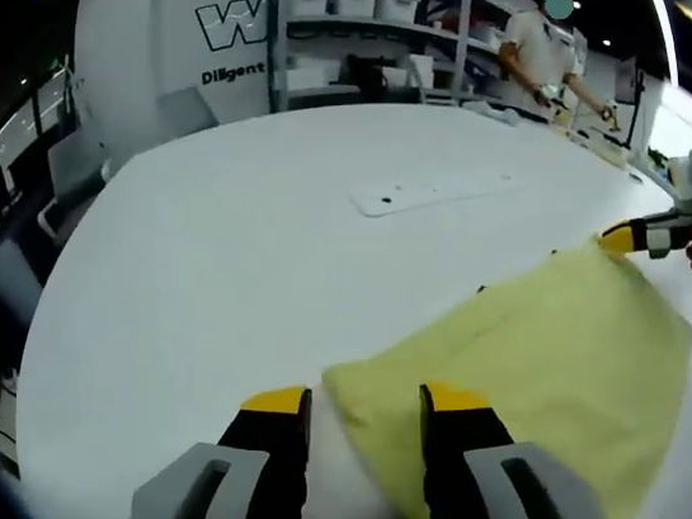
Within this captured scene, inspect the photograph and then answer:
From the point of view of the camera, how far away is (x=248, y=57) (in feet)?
5.478

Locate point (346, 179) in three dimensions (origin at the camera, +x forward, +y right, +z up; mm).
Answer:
(322, -1, 99)

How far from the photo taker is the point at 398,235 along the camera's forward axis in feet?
0.779

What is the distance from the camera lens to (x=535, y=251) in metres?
0.219

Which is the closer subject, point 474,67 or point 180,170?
point 180,170

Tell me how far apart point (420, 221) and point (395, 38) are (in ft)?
9.249

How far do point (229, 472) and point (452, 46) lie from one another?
319.9 cm

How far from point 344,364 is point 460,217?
0.644 feet

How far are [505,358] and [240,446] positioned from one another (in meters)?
0.152

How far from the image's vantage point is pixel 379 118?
1.953 feet

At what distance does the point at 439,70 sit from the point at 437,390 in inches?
113.66

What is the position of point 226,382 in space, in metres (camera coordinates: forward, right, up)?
(0.137, -0.072, -0.072)

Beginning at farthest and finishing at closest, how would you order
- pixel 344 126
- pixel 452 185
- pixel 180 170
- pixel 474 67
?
pixel 474 67 → pixel 344 126 → pixel 180 170 → pixel 452 185

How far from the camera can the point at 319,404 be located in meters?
0.130

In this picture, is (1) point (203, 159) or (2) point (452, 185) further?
(1) point (203, 159)

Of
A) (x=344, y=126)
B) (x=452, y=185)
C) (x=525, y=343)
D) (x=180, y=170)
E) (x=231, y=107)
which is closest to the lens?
(x=525, y=343)

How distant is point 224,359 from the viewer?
0.149 meters

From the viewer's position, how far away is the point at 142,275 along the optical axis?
204 millimetres

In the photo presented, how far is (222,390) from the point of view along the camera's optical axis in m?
0.133

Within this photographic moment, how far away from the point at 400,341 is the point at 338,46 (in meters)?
2.643

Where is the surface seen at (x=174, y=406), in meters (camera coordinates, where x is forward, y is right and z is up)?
(0.121, -0.107, -0.088)

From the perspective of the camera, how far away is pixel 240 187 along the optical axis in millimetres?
320

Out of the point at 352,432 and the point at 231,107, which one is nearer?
the point at 352,432
